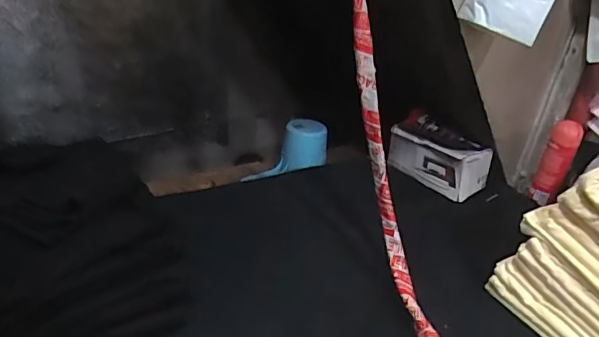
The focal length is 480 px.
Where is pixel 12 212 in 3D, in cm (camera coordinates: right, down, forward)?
(-39.7, 6.0, 66.8)

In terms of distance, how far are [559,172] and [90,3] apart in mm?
1233

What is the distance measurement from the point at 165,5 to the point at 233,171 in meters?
0.493

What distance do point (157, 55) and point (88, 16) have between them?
0.224 m

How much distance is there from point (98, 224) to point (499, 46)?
784 millimetres

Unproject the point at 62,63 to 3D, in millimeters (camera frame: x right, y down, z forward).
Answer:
(-619, -275, 1258)

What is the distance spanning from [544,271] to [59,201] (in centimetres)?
78.5

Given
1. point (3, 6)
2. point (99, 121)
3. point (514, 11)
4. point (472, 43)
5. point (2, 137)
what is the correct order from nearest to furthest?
point (514, 11) → point (472, 43) → point (3, 6) → point (2, 137) → point (99, 121)

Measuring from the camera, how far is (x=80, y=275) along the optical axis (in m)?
0.670

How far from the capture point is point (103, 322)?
72.6cm

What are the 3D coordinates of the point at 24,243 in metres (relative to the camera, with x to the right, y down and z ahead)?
(-0.363, 0.098, 0.638)

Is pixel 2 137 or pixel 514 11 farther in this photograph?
pixel 2 137

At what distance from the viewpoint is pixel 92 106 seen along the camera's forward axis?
1.373 meters

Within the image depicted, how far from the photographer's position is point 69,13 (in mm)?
1194

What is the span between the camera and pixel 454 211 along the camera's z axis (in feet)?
4.070

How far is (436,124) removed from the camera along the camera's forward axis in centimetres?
122.4

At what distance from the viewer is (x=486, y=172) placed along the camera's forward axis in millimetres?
1194

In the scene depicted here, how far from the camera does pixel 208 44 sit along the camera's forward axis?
57.66 inches

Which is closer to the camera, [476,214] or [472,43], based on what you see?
[472,43]

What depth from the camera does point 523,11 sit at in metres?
0.790

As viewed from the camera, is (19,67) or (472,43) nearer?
(472,43)

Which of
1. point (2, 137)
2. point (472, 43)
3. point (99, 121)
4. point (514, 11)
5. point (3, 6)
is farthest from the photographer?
point (99, 121)

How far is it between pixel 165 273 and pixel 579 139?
0.963 meters
